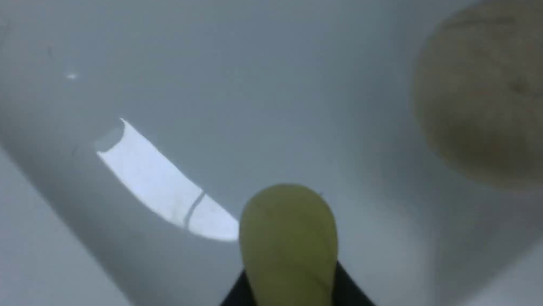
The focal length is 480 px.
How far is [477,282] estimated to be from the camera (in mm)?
179

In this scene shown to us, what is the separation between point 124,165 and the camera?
8.92 inches

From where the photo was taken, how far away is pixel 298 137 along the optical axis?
0.636 feet

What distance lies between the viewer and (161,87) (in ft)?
0.694

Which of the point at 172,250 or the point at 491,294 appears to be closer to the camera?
the point at 491,294

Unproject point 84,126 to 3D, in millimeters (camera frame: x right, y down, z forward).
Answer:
(-88, -13, 229)

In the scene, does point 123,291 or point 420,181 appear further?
point 123,291

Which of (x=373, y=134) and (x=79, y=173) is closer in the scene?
(x=373, y=134)

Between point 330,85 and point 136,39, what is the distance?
0.291ft

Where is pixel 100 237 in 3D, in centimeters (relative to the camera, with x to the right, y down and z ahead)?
(-8.4, 4.1, 23.7)

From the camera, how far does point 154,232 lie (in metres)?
0.227

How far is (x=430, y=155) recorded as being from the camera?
6.96 inches

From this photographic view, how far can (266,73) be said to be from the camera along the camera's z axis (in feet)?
0.638

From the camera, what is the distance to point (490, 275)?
0.580 ft

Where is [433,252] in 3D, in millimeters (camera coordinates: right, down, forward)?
(60, 37, 182)

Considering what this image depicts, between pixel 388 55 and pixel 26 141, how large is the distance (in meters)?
0.180

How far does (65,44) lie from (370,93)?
142 millimetres

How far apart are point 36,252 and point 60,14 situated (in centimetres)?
12.3

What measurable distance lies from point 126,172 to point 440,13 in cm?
14.9

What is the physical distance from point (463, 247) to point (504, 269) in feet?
0.051

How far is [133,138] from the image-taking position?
8.73 inches
